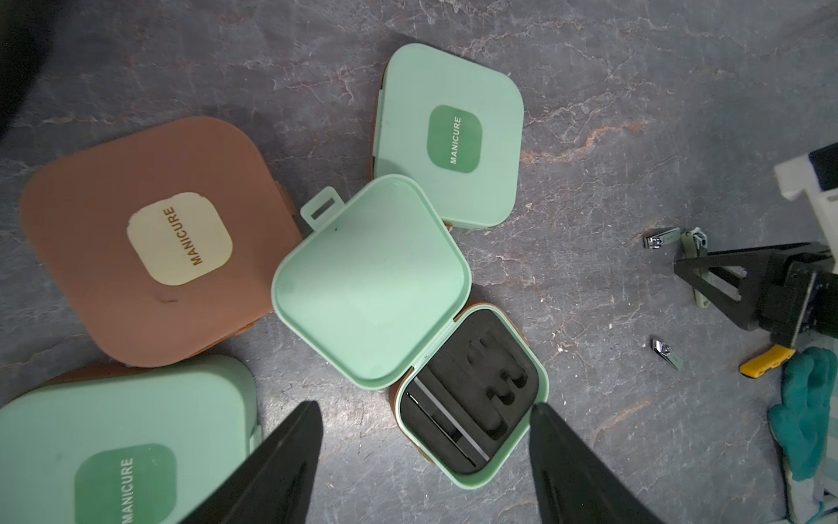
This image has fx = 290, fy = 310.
Question: Determine whether the mint-green case near (449, 118) is positioned to the right of the gripper in the frame. Return a boolean.
Answer: true

Question: Distance from the jaw tips to the mint-green case near (449, 118) along the approach axis (meters)? Leave out the unit.
Answer: 0.155

Question: Before grasping, in my camera's picture, do I need to go up or down to point straight at the mint-green case near (449, 118)?
Answer: up

Question: How far must I push the gripper forward so the fingertips line up with the flat-lying lid near (373, 284) (meters)? Leave out the unit.
Answer: 0.093

Question: Is the flat-lying lid near (373, 284) left or right of the robot hand?
Answer: left

